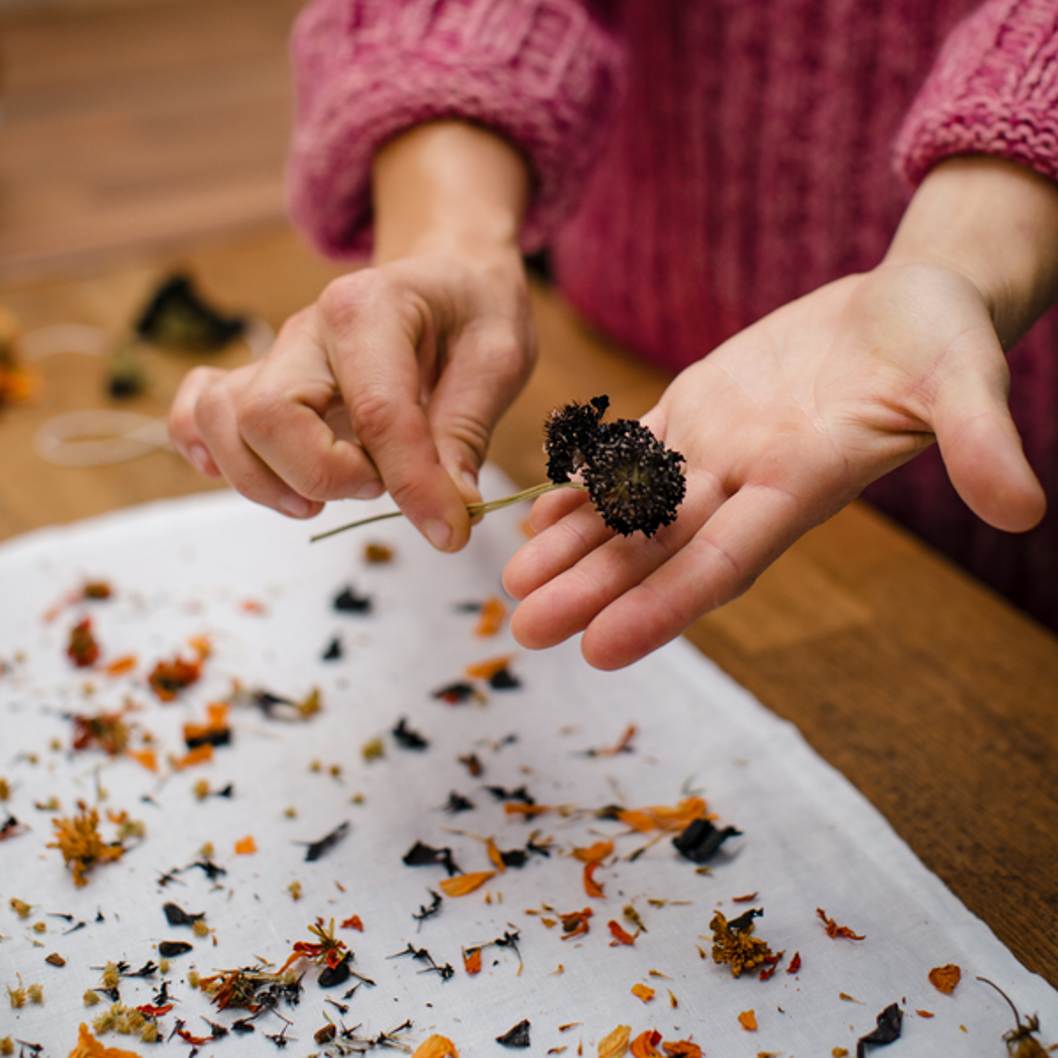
The distance from the camera to the dried flower stem at x=473, y=506 is forty-six centimetres.
The z-distance from the camera to the dark plant fragment at x=633, y=478 is forty-one centimetres.
The 3D distance between the dark plant fragment at x=633, y=478 and the dried flower stem at x=473, y=506 comes to six centimetres.
The dark plant fragment at x=633, y=478 is roughly three centimetres across.
Judging from the image, the dried flower stem at x=473, y=506 is about eight centimetres long.
